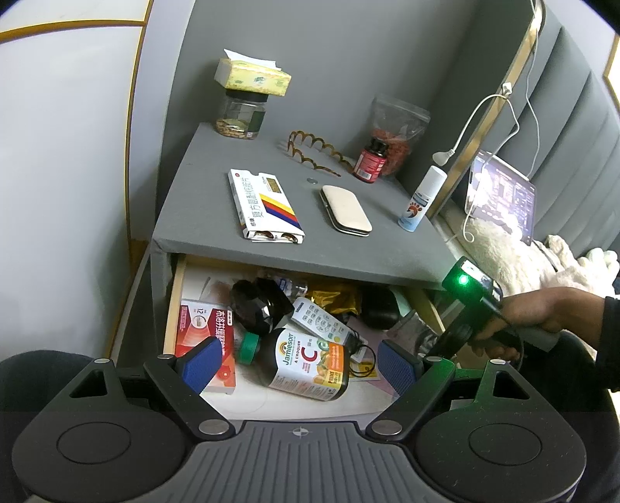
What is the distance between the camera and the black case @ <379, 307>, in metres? 0.479 metres, roughly.
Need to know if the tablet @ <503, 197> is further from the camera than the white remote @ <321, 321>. yes
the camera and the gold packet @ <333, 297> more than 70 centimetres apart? no
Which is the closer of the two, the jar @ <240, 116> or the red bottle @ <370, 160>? Going with the jar.
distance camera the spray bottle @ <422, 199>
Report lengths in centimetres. About 47.3 centimetres.
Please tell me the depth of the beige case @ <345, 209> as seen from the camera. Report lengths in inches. Somewhere near 17.4 inches.
